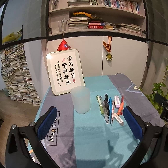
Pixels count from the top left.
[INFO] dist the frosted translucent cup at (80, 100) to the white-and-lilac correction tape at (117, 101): 7.1 inches
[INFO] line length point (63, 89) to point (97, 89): 7.5 inches
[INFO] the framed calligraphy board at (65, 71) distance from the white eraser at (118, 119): 14.1 inches
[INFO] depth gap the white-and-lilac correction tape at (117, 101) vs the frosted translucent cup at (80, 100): 2.6 inches
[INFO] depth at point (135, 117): 2.8 inches
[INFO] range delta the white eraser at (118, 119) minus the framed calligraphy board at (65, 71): -6.6 inches
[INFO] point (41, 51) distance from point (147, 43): 42.9 inches
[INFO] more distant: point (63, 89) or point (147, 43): point (147, 43)
